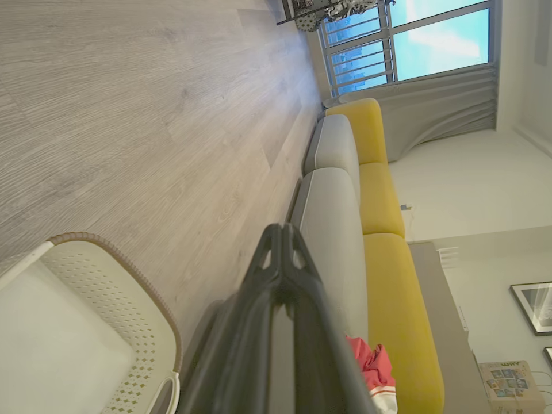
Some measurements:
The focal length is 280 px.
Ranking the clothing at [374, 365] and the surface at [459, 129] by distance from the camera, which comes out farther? surface at [459, 129]
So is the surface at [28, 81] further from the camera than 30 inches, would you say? no
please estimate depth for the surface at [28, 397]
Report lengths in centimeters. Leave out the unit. 36.0
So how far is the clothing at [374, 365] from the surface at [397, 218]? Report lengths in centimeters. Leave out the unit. 174.0
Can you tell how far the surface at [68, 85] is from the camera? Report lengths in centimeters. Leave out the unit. 51.9
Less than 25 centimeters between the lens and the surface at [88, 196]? no
